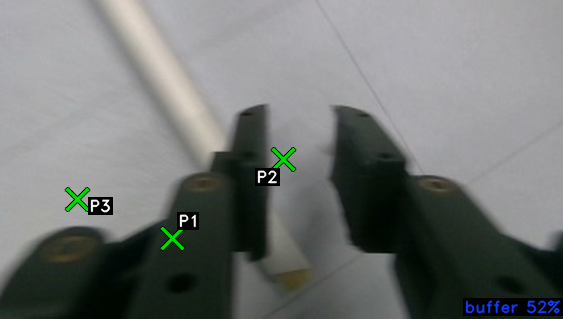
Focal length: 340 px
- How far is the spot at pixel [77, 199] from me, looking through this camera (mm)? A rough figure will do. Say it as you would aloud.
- One hundred fourteen millimetres
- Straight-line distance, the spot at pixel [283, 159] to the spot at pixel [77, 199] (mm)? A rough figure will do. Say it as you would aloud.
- Seventy-two millimetres
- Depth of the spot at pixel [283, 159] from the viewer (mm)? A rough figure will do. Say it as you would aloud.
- One hundred twenty-one millimetres
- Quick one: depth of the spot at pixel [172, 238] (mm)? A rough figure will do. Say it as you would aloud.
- Sixty-one millimetres
